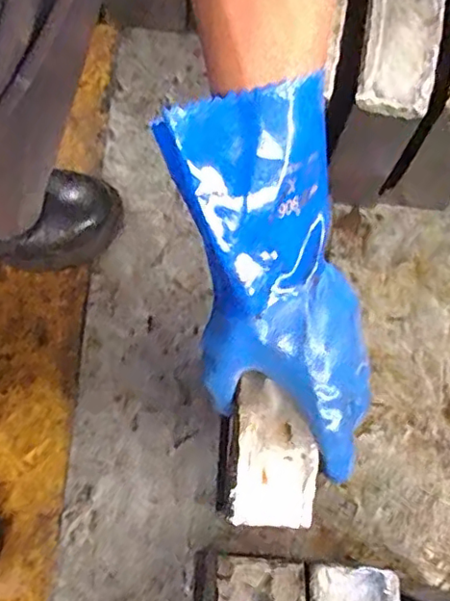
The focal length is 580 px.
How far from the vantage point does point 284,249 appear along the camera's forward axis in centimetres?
35.1

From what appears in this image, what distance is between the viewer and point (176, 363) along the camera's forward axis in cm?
58.4

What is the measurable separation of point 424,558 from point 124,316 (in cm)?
38.3

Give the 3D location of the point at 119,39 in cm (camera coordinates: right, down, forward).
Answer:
(-11.9, -28.4, 70.3)

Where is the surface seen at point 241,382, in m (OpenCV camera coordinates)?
(0.011, 0.058, 0.399)

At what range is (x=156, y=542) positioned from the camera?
523mm

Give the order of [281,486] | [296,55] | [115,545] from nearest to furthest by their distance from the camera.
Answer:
[296,55], [281,486], [115,545]

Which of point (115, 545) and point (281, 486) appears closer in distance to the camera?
point (281, 486)

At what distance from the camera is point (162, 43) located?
2.321ft

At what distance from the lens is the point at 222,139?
32.5cm

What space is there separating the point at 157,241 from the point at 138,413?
0.184 metres

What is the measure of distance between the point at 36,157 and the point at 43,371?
0.213 metres

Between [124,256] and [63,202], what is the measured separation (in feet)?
0.260

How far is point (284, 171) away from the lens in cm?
32.9

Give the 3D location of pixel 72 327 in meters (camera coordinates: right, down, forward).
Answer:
(-0.157, 0.030, 0.595)

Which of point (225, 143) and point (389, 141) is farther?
point (389, 141)

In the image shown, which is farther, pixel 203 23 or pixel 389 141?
pixel 389 141

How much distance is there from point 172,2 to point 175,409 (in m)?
0.441

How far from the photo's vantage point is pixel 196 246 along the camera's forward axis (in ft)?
2.032

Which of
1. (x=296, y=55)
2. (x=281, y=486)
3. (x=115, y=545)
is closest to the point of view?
(x=296, y=55)

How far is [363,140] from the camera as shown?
0.537 metres

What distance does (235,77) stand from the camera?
12.50 inches

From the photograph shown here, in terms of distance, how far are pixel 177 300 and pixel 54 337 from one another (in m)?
0.133
